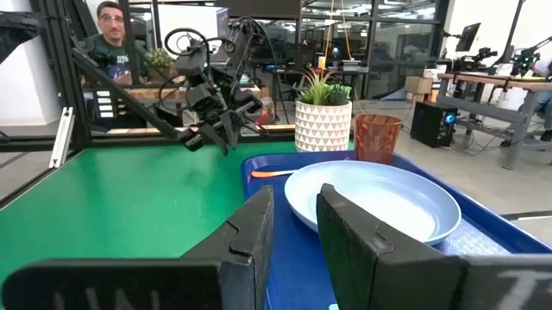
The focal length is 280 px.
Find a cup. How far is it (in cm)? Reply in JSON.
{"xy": [376, 127], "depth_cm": 51.4}
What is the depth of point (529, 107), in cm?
270.8
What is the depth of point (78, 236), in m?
0.370
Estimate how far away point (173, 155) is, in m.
0.667
